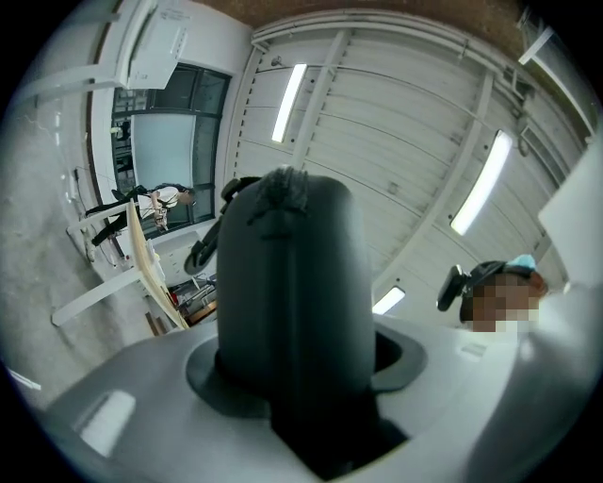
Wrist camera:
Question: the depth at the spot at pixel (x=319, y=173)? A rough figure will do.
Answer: Roughly 72 inches.

